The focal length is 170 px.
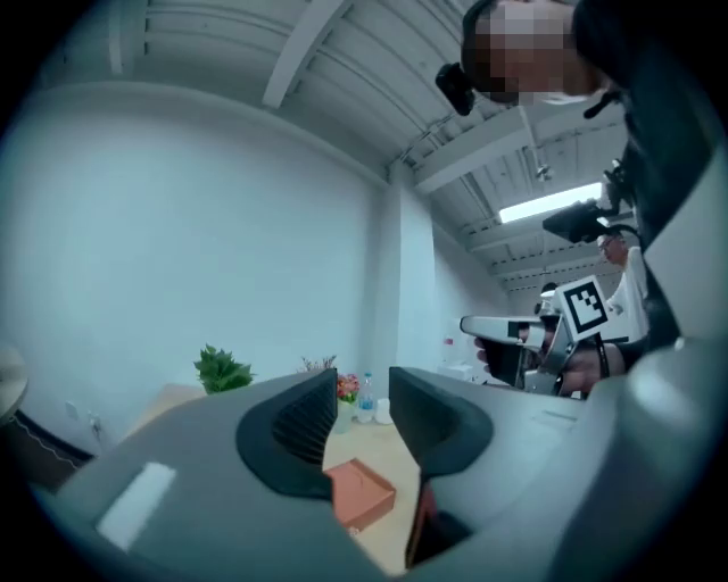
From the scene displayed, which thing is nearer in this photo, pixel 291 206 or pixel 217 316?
pixel 217 316

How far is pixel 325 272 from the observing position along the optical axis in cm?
119.1

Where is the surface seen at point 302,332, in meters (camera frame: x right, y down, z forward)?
(-0.391, 0.281, 1.042)

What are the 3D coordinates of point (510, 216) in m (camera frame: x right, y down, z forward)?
(1.579, -0.776, 1.436)

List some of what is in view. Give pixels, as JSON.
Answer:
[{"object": "box", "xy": [361, 490]}]

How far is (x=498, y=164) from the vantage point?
1.389m

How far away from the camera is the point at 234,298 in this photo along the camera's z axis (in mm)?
827

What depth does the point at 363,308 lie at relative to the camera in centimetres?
135.5

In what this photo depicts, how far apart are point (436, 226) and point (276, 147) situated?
201.3cm

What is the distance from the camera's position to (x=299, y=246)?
1091 millimetres

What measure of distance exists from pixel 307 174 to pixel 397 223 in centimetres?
84.0

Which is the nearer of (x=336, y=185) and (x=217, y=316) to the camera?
(x=217, y=316)

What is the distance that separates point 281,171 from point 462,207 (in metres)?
2.404

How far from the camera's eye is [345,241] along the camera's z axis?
4.323ft

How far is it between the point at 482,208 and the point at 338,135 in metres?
2.163

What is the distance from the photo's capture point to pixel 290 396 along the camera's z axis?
71mm

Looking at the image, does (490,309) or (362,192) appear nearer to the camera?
(362,192)

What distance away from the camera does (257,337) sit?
0.880m
